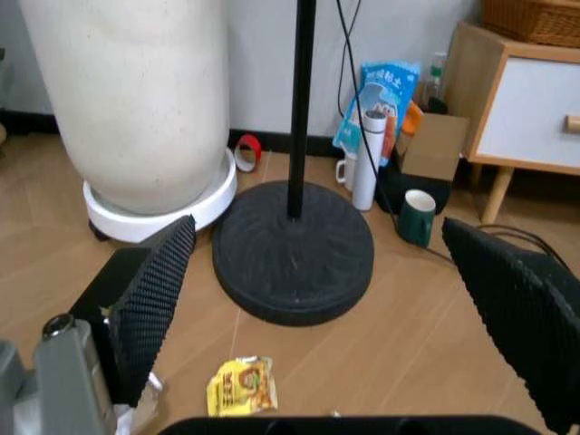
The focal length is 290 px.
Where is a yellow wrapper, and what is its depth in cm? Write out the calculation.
Pixel: (242, 385)
Opposite edges: (206, 390), (275, 383)
Size in pixels = √((275 − 206)² + (390 − 383)²) = 69 px
True size ≈ 12.7 cm
Depth = focal length × true size / size in pixels = 290 × 12.7 / 69 = 53.4 cm
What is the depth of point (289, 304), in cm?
62.9
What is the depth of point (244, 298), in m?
0.647
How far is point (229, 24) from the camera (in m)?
0.996
